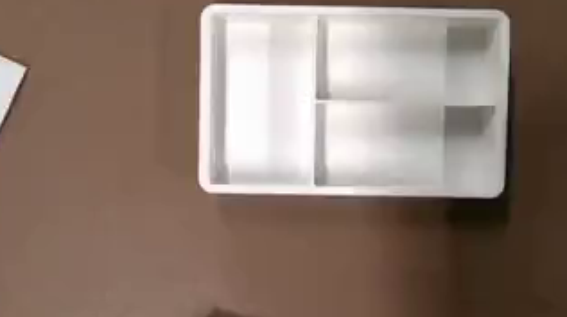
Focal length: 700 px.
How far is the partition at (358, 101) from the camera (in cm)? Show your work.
Real span ≈ 24.1 cm
Endpoints: (200, 98), (509, 104)
Span in the image = √((509 − 200)² + (104 − 98)²) = 309 px
Depth = focal length × real span / span in the image = 700 × 24.1 / 309 = 54.6 cm
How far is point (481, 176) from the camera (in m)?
0.562
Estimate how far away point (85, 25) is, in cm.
56.4
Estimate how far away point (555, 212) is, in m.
0.571
